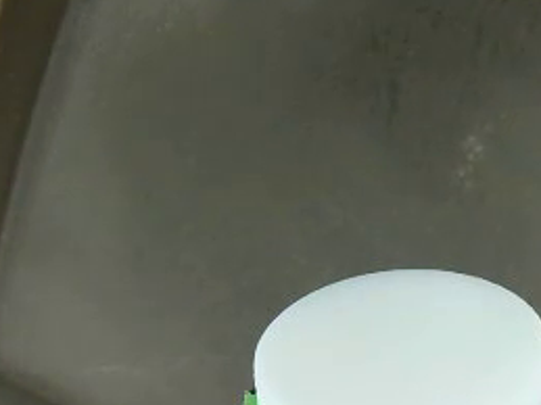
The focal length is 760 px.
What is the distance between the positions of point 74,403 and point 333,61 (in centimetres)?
22.9

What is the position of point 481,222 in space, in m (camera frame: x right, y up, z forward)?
(0.078, -0.007, 0.275)

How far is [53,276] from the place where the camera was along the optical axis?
33.7 cm

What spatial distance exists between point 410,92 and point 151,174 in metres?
0.11

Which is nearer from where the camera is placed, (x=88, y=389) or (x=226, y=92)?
(x=226, y=92)

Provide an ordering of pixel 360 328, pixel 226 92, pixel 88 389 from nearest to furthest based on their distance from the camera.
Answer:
pixel 360 328 → pixel 226 92 → pixel 88 389

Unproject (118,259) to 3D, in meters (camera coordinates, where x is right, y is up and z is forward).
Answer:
(-0.066, -0.024, 0.324)

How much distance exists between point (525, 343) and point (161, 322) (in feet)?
0.77

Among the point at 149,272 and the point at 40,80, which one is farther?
the point at 149,272

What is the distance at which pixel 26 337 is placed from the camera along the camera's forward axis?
361 millimetres

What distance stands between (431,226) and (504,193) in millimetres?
31

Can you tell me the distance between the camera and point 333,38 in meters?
0.26

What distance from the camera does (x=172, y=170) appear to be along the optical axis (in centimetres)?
29.5

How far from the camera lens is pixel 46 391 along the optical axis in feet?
1.24

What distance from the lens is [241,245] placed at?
1.000ft

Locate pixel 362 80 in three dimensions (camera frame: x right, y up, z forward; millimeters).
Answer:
(31, 43, 260)

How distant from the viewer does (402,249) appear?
0.949ft

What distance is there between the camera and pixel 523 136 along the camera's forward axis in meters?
0.26

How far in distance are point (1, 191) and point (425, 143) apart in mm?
175

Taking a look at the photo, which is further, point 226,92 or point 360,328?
point 226,92

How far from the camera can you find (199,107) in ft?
0.92

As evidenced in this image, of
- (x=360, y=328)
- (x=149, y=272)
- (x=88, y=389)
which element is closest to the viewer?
(x=360, y=328)

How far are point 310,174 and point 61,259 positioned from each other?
0.12 meters
